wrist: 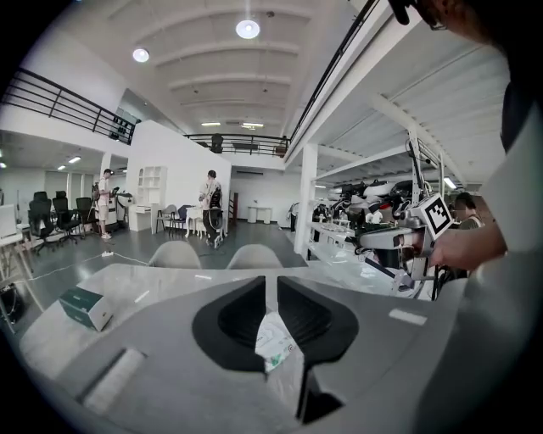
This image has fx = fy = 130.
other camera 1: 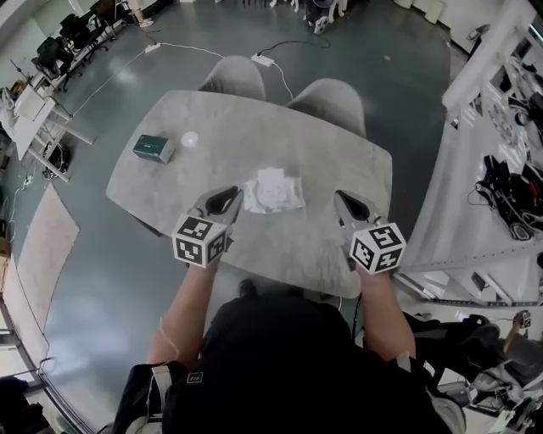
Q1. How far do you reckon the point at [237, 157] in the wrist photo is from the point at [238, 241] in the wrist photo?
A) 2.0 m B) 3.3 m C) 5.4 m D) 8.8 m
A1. B) 3.3 m

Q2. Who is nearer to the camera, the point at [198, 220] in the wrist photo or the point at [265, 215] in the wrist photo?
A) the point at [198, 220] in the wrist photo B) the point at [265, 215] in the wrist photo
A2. A) the point at [198, 220] in the wrist photo

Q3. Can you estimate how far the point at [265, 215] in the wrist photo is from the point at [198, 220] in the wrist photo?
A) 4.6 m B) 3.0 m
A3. B) 3.0 m

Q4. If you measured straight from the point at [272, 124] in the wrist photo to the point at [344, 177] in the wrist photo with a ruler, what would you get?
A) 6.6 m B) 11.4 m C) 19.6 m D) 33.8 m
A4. A) 6.6 m

